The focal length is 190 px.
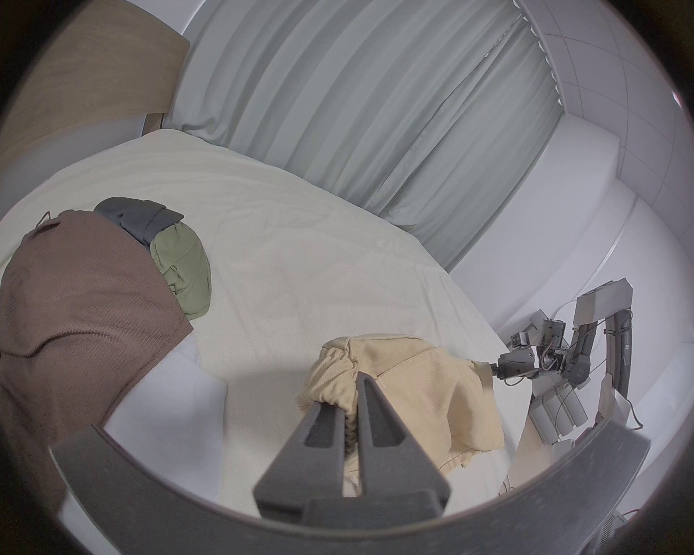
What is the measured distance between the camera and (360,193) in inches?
49.55

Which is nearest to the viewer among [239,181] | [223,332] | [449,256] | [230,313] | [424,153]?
[223,332]

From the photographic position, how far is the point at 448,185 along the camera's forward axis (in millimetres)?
1301

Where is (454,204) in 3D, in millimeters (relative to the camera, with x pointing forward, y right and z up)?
(1466, 955, 655)

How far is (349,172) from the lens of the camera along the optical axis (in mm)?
1119

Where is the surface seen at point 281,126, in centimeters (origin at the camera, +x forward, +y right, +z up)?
(79.4, -35.0, 80.8)

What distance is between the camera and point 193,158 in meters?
0.469

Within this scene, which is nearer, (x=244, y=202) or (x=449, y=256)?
(x=244, y=202)

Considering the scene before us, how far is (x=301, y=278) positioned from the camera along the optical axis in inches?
14.01

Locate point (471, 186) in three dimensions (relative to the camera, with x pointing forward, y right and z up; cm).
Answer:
(136.0, 109.6, 80.6)

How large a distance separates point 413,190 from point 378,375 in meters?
1.474

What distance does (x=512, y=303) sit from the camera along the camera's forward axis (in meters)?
1.621

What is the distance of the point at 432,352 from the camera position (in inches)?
5.81

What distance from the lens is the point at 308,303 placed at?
12.44 inches

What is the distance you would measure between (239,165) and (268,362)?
2.634 feet

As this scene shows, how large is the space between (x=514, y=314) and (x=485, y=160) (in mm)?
1848

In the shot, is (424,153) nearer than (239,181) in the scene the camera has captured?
No

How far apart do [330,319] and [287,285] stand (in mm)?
95

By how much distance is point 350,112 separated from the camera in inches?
32.91

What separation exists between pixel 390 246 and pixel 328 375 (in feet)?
2.808

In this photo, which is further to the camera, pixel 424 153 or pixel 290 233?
pixel 424 153

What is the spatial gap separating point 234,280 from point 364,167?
117.0 centimetres

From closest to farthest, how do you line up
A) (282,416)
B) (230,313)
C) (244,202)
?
(282,416) < (230,313) < (244,202)
